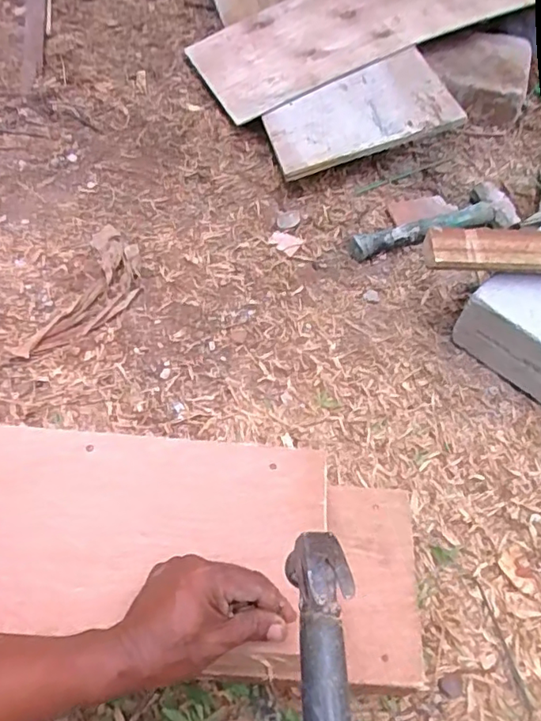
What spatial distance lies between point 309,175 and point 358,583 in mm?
692

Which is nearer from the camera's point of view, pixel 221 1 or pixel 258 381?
pixel 258 381

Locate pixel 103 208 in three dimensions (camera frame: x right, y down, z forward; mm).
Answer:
(-282, -257, 957)

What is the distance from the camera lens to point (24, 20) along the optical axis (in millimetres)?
1398

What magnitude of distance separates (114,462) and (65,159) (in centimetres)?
71.2

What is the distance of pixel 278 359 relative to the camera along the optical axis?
0.796 meters

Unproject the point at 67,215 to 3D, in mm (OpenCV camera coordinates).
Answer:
(-339, -243, 949)

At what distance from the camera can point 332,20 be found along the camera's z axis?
116.0 cm

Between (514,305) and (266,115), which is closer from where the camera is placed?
(514,305)

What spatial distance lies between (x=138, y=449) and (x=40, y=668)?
0.764ft

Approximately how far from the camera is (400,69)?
105.1cm

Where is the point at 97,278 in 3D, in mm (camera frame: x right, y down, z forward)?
(-263, -125, 865)

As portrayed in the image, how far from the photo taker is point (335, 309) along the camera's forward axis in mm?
853

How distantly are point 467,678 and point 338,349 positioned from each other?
0.426 meters

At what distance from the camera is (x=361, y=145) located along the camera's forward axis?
96.0cm

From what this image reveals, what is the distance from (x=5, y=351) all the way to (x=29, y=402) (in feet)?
0.303

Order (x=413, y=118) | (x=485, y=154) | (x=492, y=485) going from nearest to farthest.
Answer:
(x=492, y=485) < (x=413, y=118) < (x=485, y=154)

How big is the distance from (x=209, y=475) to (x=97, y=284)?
1.448ft

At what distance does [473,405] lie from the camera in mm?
773

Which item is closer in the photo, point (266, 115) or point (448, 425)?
point (448, 425)

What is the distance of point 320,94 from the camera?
105.0 centimetres

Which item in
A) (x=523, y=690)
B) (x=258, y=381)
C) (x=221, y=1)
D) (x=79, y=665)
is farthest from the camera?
(x=221, y=1)

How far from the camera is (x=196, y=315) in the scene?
836 millimetres
